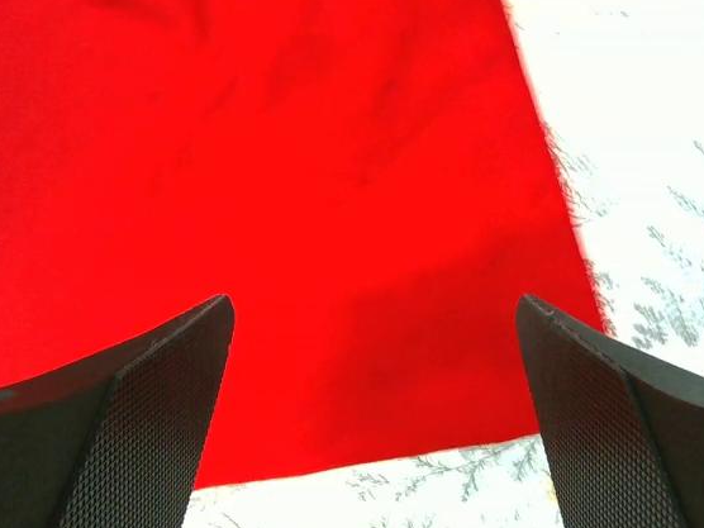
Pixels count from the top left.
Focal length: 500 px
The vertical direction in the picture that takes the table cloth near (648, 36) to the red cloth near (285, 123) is down.
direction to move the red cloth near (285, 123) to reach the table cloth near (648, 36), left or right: right
